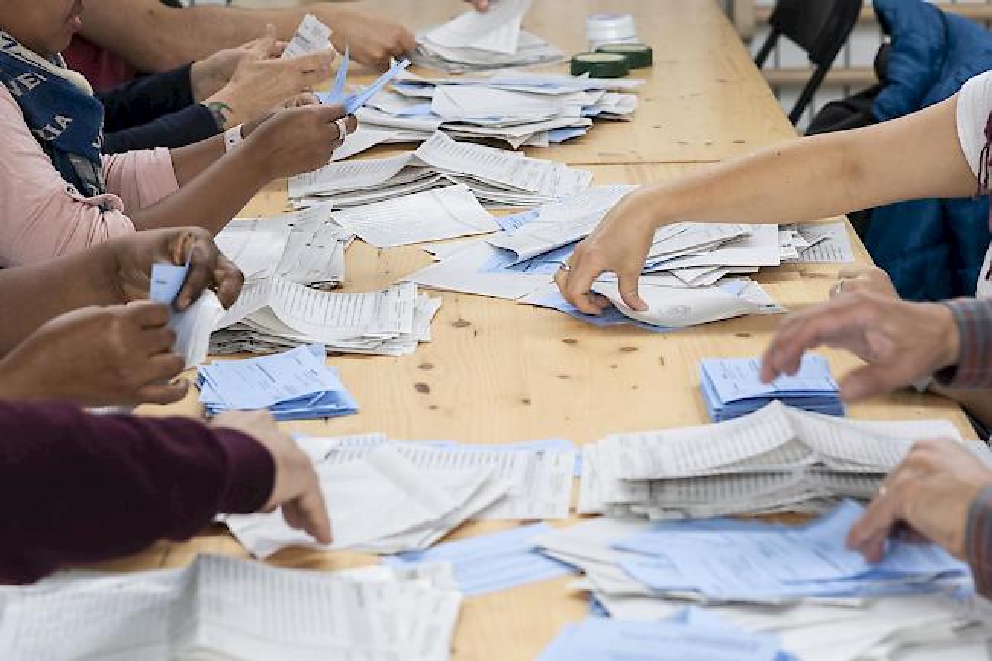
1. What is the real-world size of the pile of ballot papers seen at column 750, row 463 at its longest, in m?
0.30
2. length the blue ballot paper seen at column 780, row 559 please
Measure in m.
0.24
